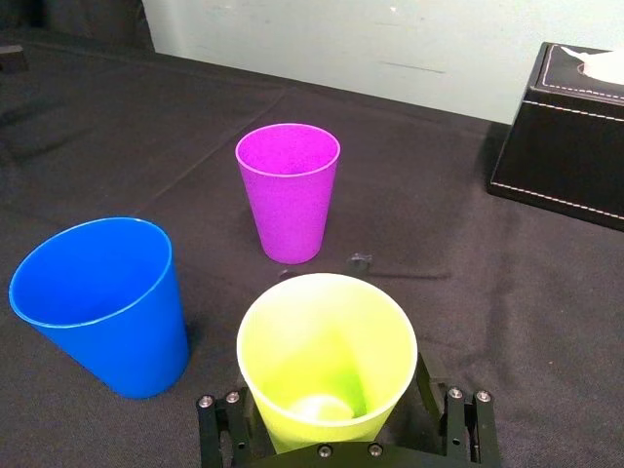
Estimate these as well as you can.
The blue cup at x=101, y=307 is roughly 8.5 centimeters across.
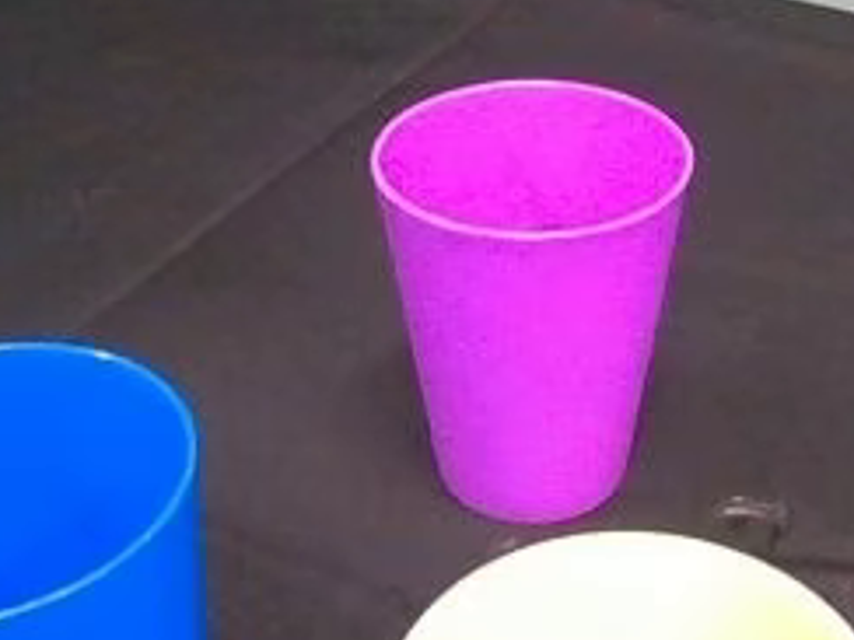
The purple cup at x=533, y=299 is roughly 5.3 centimeters across.
